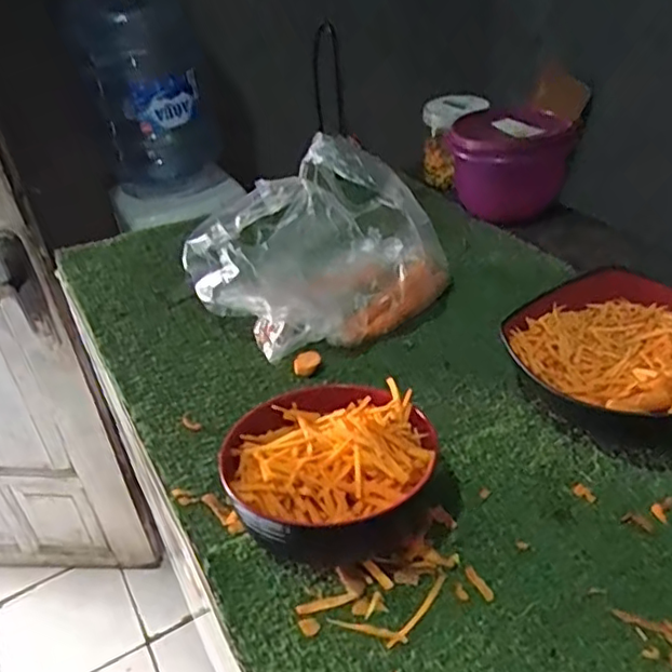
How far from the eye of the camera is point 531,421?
53.5 cm

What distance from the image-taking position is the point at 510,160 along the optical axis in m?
0.79

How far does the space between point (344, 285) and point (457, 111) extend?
1.173ft

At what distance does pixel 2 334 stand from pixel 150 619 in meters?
0.77

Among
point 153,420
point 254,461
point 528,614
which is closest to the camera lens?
point 528,614

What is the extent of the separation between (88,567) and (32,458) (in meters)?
0.39

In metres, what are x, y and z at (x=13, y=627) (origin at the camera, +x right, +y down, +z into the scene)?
(-0.807, 0.728, 1.643)

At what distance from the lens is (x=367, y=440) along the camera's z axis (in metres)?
0.42

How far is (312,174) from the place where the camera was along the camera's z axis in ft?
2.34

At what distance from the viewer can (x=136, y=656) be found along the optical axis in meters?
1.51

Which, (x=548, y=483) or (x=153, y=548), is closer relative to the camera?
(x=548, y=483)

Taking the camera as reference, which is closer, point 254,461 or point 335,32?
point 254,461

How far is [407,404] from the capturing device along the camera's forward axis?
0.47m

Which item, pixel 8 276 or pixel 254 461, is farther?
pixel 8 276

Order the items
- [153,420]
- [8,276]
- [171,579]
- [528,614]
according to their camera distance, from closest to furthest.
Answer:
[528,614]
[153,420]
[8,276]
[171,579]

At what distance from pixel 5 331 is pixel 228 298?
816 mm

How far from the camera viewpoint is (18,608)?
66.13 inches

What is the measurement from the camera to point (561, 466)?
49.2 centimetres

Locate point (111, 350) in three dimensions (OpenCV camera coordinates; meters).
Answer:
(-0.226, 0.015, 0.663)

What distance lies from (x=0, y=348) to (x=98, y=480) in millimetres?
402

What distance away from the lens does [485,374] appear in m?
0.60

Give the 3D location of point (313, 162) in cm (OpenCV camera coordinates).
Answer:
(-2.3, -18.2, 68.8)

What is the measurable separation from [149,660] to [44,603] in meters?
0.37
